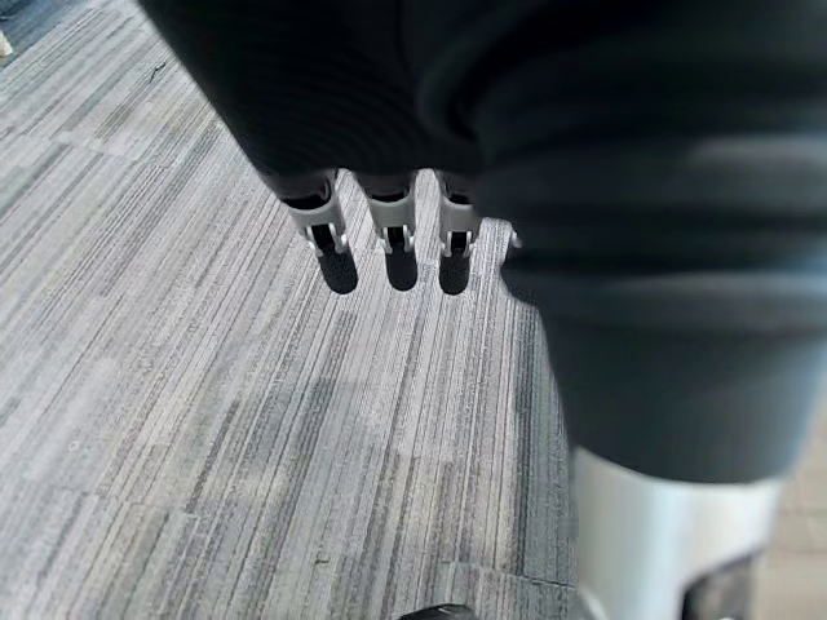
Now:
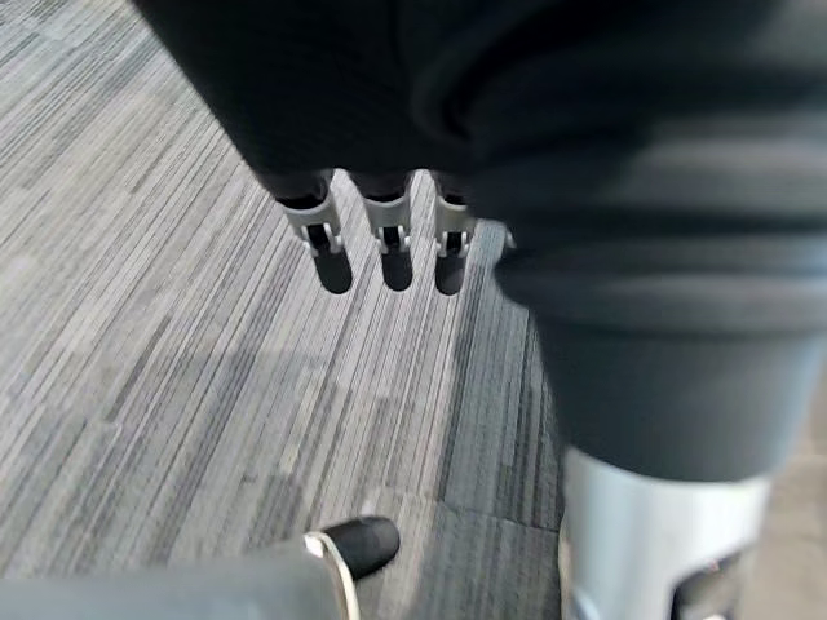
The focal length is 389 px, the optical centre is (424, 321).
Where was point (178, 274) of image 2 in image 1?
[242, 358]
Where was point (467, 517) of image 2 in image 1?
[550, 591]
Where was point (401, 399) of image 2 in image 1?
[465, 463]
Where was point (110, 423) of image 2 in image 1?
[190, 512]
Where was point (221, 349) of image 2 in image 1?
[287, 427]
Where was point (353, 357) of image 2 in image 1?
[412, 422]
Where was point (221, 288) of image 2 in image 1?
[281, 366]
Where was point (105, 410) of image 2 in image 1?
[185, 500]
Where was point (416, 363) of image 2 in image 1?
[477, 421]
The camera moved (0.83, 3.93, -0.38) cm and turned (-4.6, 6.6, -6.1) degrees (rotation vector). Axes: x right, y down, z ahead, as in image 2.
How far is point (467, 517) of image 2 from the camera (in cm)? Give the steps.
Same point in image 1: (550, 591)
Lens distortion: small
With the camera's turn undone = (550, 591) rotated by (4.6, -6.6, 6.1) degrees = (472, 550)
Disparity in y = 550 - 517 = 33 px
Pixels from centre = 550 - 321 = 229 px
Depth = (focal length × move down - pixels from centre × move ahead) / disparity = (389 × 3.93 - 229 × (-0.38)) / 33 = (1528.77 - (-87.02)) / 33 = 1615.79 / 33 = 49.0 cm
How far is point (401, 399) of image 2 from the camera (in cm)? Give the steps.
Same point in image 1: (465, 463)
Lens distortion: small
With the camera's turn undone = (465, 463) rotated by (4.6, -6.6, 6.1) degrees = (406, 429)
Disparity in y = 429 - 399 = 30 px
Pixels from centre = 429 - 321 = 108 px
Depth = (focal length × move down - pixels from centre × move ahead) / disparity = (389 × 3.93 - 108 × (-0.38)) / 30 = (1528.77 - (-41.04)) / 30 = 1569.81 / 30 = 52.3 cm
